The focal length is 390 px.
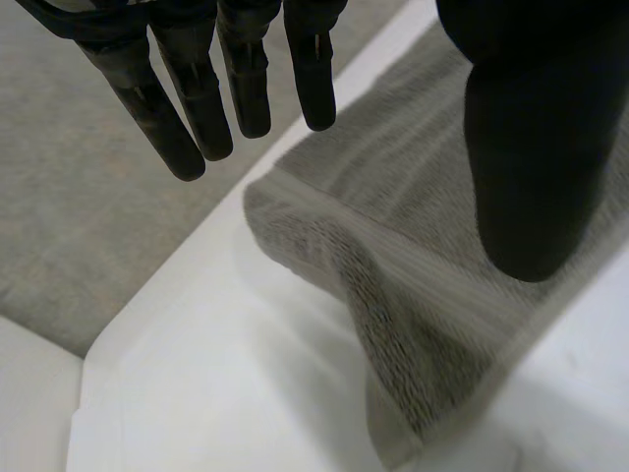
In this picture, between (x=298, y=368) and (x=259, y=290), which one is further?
(x=259, y=290)

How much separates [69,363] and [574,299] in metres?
0.61

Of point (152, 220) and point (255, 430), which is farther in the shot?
point (152, 220)

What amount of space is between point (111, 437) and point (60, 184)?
14.33 inches

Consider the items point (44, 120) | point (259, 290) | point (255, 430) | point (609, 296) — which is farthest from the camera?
point (44, 120)

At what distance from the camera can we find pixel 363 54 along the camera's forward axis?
0.70 metres

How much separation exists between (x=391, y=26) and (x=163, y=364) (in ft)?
2.23

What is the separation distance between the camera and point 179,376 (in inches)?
13.41

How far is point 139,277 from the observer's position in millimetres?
618

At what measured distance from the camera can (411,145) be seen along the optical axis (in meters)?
0.33

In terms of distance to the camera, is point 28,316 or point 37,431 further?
point 28,316

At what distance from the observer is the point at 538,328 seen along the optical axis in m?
0.17

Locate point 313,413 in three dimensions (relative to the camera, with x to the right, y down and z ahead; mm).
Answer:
(-1, 99, 218)

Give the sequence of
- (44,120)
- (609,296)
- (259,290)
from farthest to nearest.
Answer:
(44,120), (259,290), (609,296)

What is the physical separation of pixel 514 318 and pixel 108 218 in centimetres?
57.2

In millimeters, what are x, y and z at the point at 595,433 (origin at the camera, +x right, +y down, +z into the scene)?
(97, 67, 132)

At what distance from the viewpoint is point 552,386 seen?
14.9 cm

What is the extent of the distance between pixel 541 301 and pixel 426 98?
0.26 metres

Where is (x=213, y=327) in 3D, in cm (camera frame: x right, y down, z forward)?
(-9.4, 8.2, 35.8)

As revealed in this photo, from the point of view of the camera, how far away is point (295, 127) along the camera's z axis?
666 millimetres

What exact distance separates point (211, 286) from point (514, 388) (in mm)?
334

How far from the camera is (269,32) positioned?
2.104 ft

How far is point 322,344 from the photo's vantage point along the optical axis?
0.818 feet
